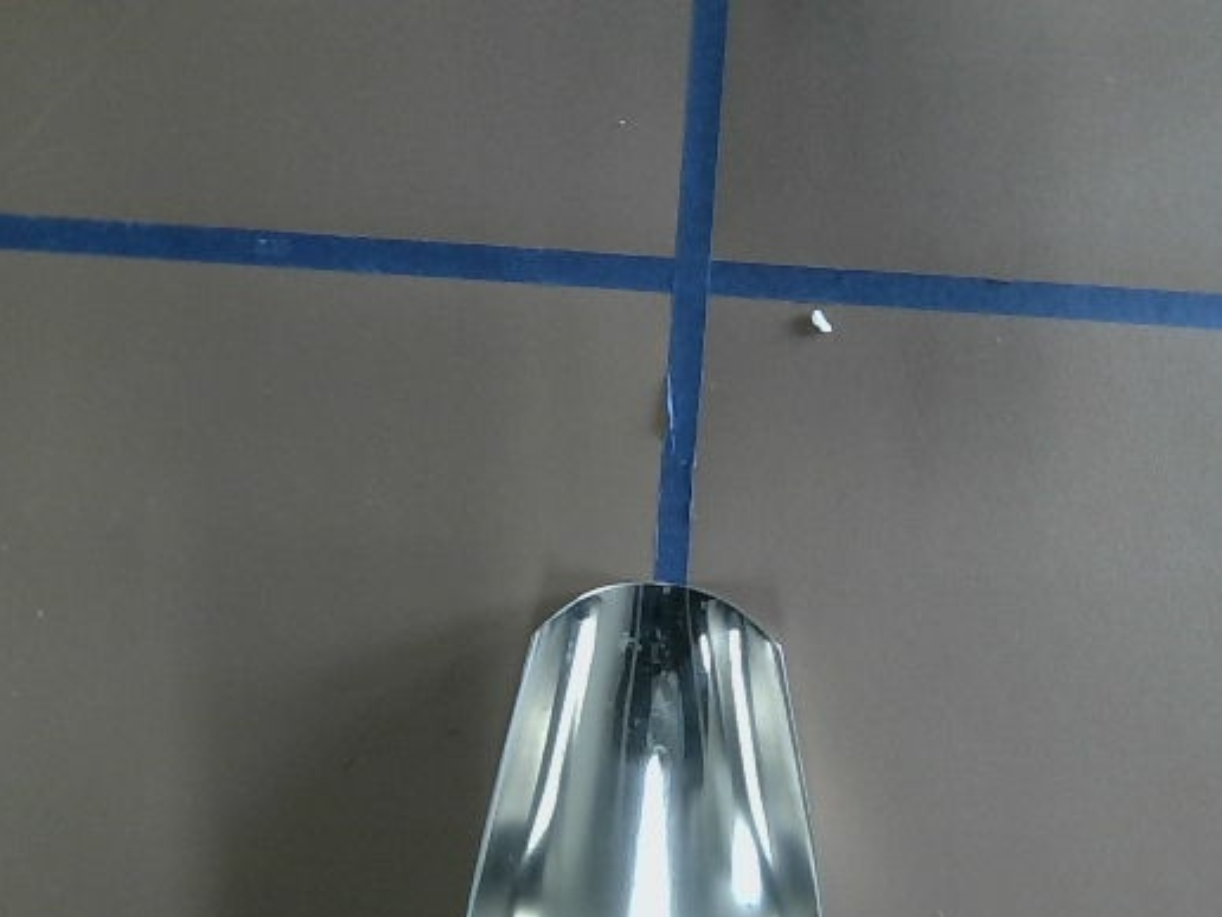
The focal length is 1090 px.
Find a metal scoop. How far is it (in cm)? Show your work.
Location: (645, 911)
Edges: (479, 860), (813, 860)
Size in the image = 813 - 479 = 334 px
Actual size ≈ 9.5 cm
Distance = focal length · actual size / size in the image = 1090 · 9.5 / 334 = 31.0 cm
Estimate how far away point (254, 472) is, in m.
0.319
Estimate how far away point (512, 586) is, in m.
0.322
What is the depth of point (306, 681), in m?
0.324
